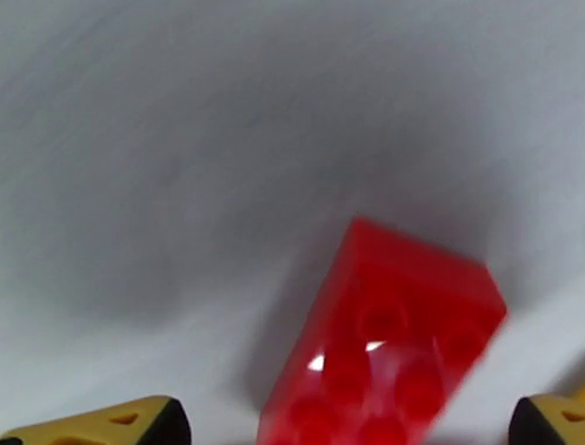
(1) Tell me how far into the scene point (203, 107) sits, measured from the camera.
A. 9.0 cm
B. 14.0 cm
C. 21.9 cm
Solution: A.
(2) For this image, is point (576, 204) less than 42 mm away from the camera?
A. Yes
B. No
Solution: B.
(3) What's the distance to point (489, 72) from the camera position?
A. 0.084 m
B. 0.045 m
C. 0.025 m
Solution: A.
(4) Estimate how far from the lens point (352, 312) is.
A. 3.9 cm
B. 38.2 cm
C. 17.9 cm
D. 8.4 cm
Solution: D.
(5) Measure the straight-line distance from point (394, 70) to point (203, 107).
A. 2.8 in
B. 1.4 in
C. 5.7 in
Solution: B.
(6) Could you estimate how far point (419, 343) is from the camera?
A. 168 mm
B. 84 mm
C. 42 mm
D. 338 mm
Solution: B.
